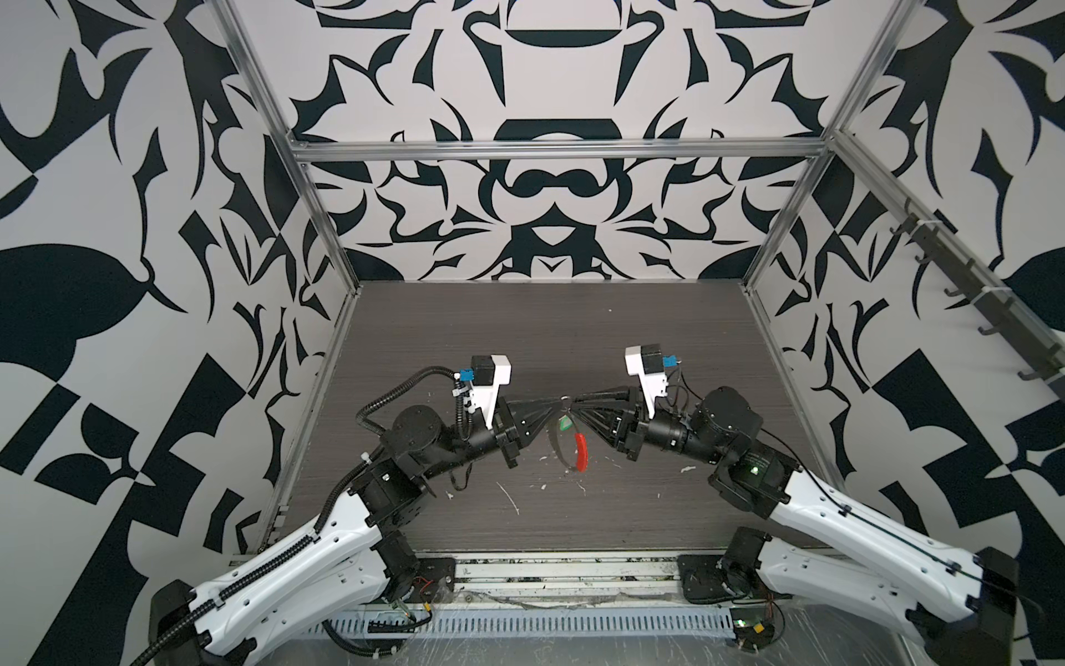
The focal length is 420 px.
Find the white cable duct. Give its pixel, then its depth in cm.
(685, 620), 71.4 cm
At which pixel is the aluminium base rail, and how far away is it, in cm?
(476, 581), 76.1 cm
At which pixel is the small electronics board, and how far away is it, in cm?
(744, 629), 72.0 cm
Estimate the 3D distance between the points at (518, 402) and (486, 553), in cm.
39.3
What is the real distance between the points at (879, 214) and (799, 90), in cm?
30.4
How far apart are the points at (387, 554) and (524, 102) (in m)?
0.884
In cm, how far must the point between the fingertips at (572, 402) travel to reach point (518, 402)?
8.0
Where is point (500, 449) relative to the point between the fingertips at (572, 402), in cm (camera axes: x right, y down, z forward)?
-9.8, 4.8, -6.3
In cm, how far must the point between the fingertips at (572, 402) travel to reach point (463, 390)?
16.2
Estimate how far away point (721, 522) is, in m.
0.814
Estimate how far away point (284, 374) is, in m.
0.959
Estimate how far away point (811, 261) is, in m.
1.013
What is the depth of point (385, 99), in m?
0.882
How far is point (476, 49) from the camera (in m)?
0.811
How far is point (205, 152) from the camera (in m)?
0.727
